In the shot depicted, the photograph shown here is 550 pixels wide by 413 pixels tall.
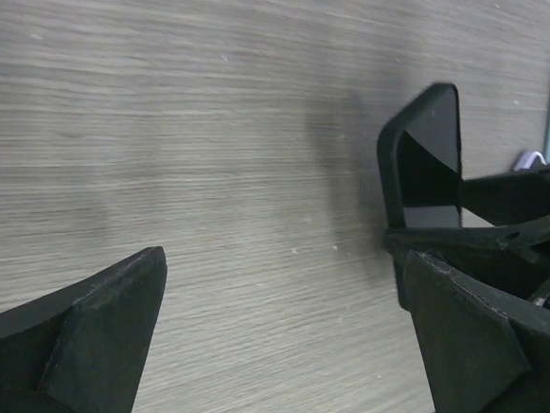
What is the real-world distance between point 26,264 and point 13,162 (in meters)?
0.049

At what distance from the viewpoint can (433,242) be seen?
0.713 ft

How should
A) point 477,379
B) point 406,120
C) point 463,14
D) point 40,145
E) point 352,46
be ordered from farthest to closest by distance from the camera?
point 463,14
point 352,46
point 406,120
point 40,145
point 477,379

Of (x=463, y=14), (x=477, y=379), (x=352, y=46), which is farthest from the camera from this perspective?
(x=463, y=14)

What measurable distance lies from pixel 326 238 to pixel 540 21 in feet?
1.062

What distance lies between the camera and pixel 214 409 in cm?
25.9

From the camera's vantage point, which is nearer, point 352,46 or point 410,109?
point 410,109

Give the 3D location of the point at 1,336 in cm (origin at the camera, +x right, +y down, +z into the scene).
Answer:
(-4.6, 2.2, 7.0)

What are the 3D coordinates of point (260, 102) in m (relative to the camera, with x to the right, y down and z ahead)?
(-0.008, -0.063, 0.250)

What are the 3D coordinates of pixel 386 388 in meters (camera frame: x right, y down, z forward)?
(0.094, 0.153, 0.339)

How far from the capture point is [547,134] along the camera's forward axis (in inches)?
16.54

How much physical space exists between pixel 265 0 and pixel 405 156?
12.5 cm

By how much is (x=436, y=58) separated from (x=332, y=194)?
148mm

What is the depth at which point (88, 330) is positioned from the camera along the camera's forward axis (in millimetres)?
94

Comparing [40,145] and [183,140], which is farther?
[183,140]

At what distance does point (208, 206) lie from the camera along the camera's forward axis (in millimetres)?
241

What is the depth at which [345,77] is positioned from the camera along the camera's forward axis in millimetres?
280

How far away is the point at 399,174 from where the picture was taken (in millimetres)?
222

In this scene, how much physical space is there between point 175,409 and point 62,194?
5.57 inches

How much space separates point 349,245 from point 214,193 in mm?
113

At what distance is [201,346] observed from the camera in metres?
0.249

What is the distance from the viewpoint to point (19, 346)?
0.232 ft

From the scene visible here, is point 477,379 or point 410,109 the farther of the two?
point 410,109
